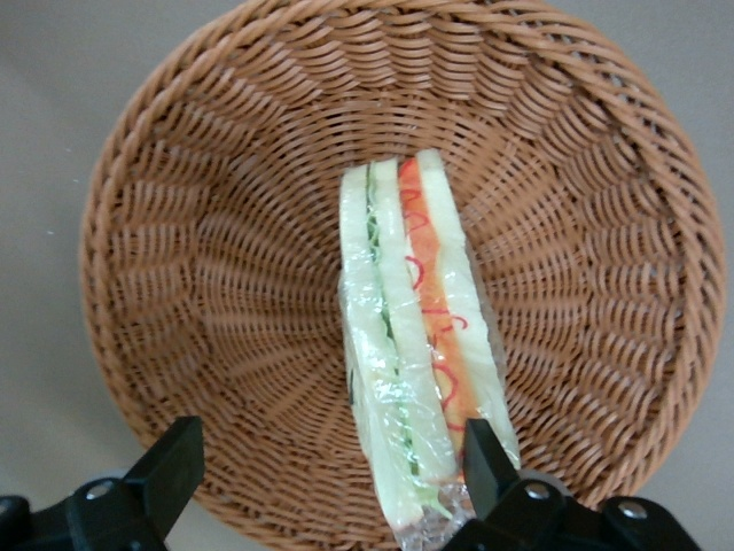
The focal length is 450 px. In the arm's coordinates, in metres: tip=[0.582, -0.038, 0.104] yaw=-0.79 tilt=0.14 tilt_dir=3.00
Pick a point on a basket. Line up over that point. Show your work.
Basket: at (208, 230)
Going straight down, the gripper lands at: (347, 391)
Offset right in the image ~ -0.088 m
Offset up in the image ~ 0.059 m
Image right, in the arm's axes = (cos(yaw), sin(yaw)) = (cos(-0.79), sin(-0.79)) = (0.704, -0.710)
Image up, in the arm's axes = (-sin(yaw), cos(yaw)) = (0.710, 0.704)
Move = offset right * image right + offset up * image up = -0.088 * (0.704, -0.710) + 0.059 * (0.710, 0.704) = (-0.020, 0.104) m
Target = tip + move = (0.582, -0.038) + (-0.020, 0.104) = (0.562, 0.066) m
Distance to move = sqrt((-0.020)**2 + 0.104**2) = 0.106 m
Lined up to begin with (within 0.02 m)? 0.106 >= 0.02, so no
